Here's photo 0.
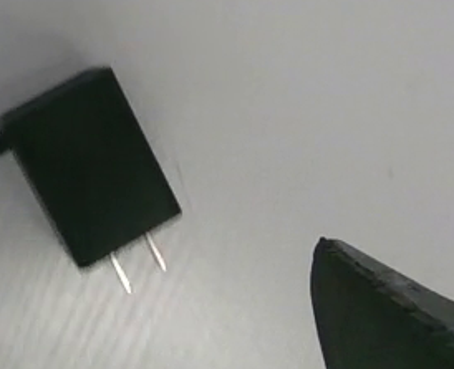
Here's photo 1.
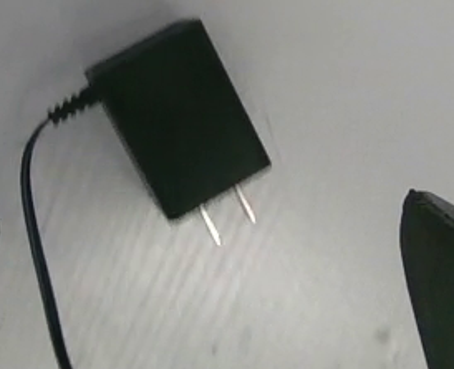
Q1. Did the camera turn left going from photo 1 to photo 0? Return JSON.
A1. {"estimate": "no"}

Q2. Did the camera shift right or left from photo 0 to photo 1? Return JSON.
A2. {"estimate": "left"}

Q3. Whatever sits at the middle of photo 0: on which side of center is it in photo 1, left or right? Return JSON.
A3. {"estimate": "right"}

